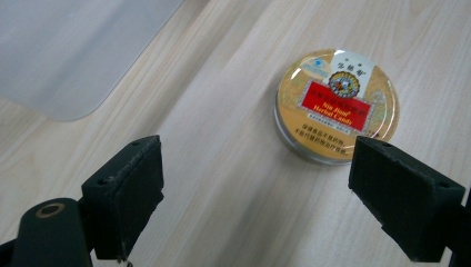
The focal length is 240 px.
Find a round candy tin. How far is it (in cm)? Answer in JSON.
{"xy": [338, 105], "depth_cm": 13.9}
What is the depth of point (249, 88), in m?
0.17
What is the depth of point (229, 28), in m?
0.18
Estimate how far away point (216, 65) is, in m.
0.18
